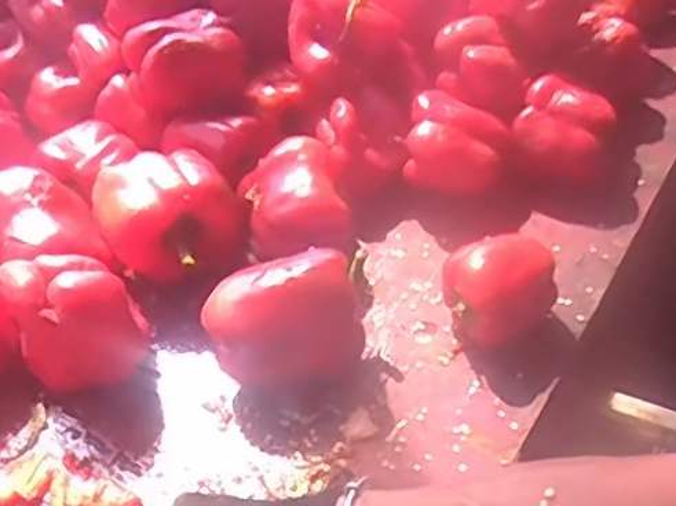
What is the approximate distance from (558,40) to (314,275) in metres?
0.351

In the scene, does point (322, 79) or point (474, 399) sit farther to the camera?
point (322, 79)

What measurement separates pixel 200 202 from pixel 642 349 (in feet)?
1.741

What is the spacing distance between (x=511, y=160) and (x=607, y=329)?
1.038ft

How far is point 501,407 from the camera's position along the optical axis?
0.520 meters

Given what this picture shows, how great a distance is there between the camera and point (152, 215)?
57.0 cm

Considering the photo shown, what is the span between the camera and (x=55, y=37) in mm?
770

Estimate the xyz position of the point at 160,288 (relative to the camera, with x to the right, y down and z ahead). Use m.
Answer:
(-0.135, 0.027, 0.599)

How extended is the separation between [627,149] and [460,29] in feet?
0.609

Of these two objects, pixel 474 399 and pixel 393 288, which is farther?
pixel 393 288

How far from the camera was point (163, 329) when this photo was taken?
0.610m

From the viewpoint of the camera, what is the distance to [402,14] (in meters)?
0.722

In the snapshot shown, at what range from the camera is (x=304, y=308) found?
0.510m

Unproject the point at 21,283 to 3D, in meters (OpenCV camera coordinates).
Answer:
(-0.200, 0.020, 0.502)

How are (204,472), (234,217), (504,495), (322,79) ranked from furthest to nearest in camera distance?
(322,79) > (234,217) > (204,472) > (504,495)

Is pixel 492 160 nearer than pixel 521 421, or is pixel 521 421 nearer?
pixel 521 421

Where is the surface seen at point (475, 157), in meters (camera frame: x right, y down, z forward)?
(0.111, -0.077, 0.630)

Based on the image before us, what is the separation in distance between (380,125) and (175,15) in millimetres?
195

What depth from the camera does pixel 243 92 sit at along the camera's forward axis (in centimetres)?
67.2

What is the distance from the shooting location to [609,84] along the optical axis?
28.53 inches

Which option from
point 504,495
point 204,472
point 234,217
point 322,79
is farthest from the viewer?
point 322,79

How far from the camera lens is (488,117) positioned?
0.641 m

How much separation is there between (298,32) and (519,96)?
19.7 cm
